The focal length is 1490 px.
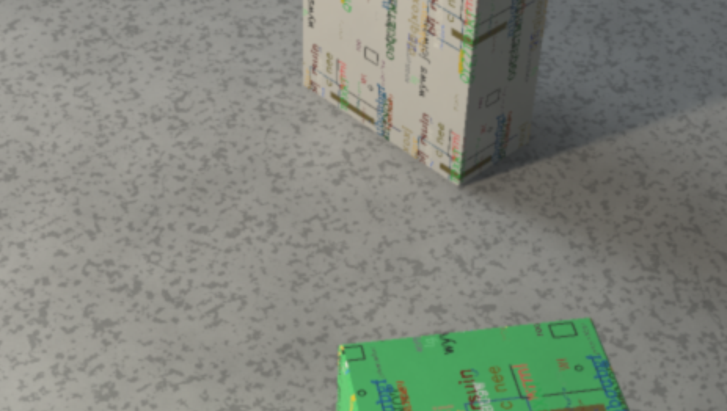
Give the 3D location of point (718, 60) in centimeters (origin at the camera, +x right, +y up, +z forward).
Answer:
(14.1, 5.8, 59.6)

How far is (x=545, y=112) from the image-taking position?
0.567m

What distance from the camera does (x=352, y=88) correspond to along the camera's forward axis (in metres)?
0.552

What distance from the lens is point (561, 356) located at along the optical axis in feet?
1.185

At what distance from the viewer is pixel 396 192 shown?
0.529 metres

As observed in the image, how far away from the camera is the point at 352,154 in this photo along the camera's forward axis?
1.785ft

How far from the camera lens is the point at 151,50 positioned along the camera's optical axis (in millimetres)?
589

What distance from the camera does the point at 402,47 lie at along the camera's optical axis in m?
0.519

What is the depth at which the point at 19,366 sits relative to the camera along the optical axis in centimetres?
46.0

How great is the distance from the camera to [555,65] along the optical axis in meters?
0.590
